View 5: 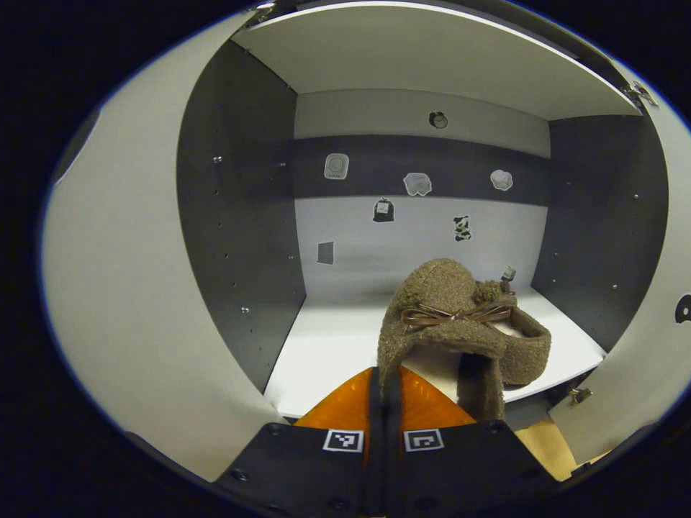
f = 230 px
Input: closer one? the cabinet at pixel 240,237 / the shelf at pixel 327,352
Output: the cabinet
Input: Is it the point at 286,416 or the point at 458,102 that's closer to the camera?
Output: the point at 286,416
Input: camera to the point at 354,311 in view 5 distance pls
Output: 401 mm
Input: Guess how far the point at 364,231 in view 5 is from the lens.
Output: 402 mm
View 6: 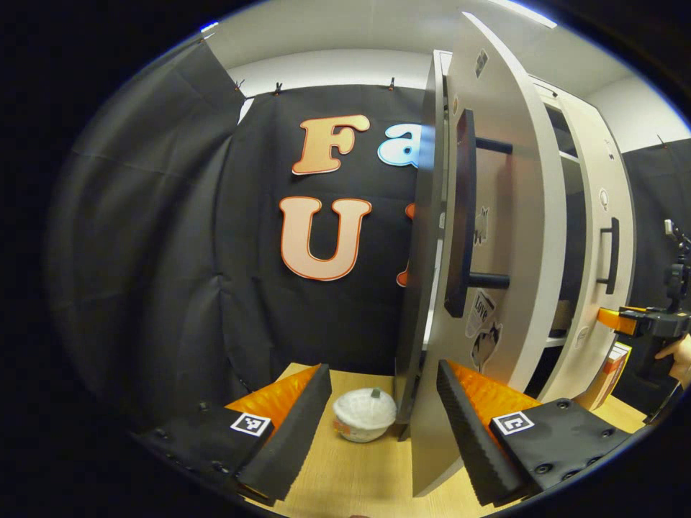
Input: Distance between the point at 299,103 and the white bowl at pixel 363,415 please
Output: 1216 mm
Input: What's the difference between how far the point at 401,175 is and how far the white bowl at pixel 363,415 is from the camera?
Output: 337 mm
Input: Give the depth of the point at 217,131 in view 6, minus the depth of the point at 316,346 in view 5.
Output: 348 mm
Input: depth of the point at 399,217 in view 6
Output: 702 mm
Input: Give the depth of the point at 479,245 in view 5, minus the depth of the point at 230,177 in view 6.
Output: -353 mm
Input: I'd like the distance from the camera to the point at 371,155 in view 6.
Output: 716 mm
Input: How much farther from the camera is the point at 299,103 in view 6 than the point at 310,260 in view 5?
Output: 342 mm
